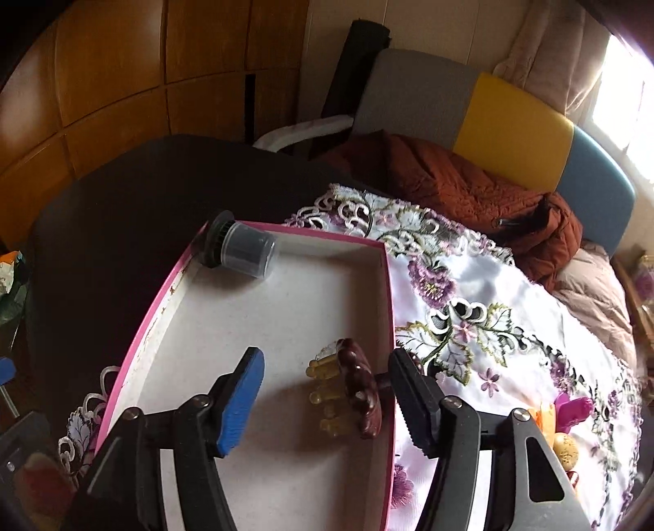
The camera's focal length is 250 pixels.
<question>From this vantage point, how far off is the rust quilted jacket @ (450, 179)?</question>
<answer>53.2 cm</answer>
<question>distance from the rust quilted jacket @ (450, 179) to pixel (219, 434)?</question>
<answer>65.9 cm</answer>
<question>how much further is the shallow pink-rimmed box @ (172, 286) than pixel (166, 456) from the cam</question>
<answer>7.2 cm</answer>
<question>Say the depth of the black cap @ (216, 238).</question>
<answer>20.1 cm</answer>
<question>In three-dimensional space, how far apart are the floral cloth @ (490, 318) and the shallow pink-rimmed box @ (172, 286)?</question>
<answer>32.5 cm</answer>
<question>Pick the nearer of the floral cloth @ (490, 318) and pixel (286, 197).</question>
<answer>the floral cloth @ (490, 318)</answer>
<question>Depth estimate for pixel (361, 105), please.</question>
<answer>74.9 cm</answer>
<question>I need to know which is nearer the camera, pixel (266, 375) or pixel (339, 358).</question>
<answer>pixel (339, 358)</answer>
